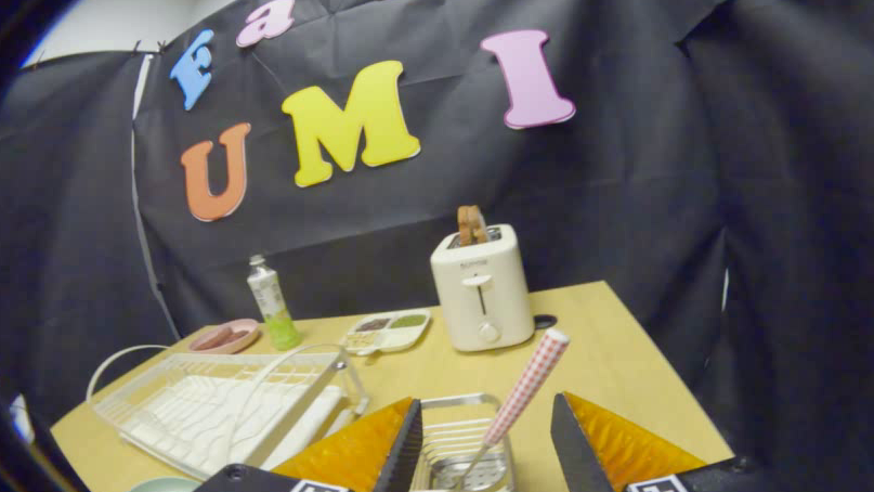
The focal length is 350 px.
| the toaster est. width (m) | 0.118 |
